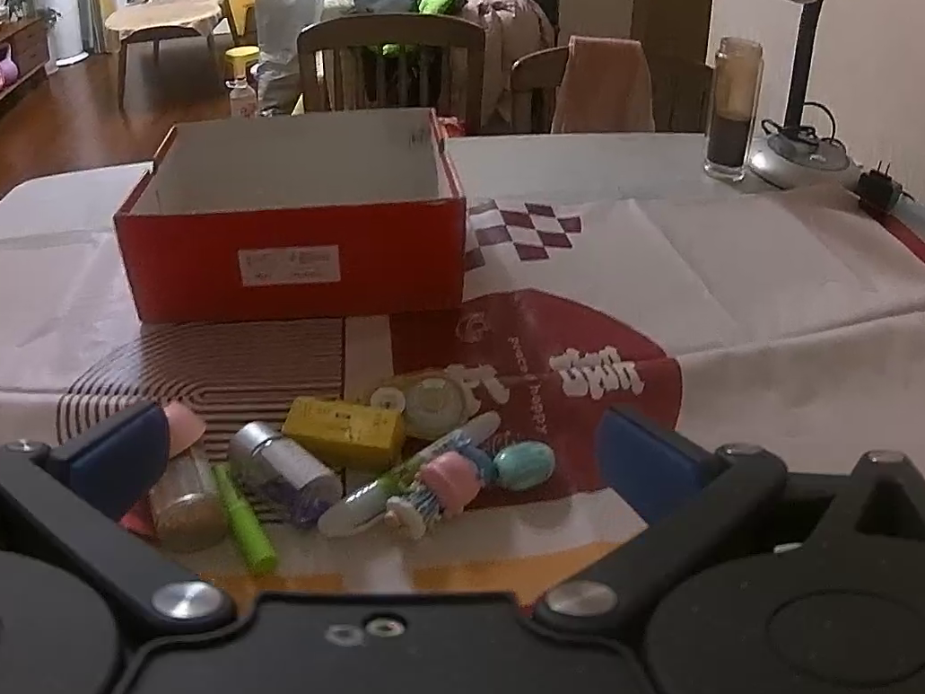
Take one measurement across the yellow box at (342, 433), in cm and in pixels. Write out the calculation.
Actual size ≈ 7.8 cm
Edge pixels: (284, 424), (405, 444)
Size in pixels = √((405 − 284)² + (444 − 424)²) = 123 px
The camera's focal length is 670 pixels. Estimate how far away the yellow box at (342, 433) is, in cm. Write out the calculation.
Depth = focal length × actual size / size in pixels = 670 × 7.8 / 123 = 42.5 cm
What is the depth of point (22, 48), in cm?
379.5
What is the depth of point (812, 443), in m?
0.398
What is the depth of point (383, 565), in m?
0.352
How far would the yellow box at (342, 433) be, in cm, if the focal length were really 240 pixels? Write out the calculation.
Depth = focal length × actual size / size in pixels = 240 × 7.8 / 123 = 15.2 cm
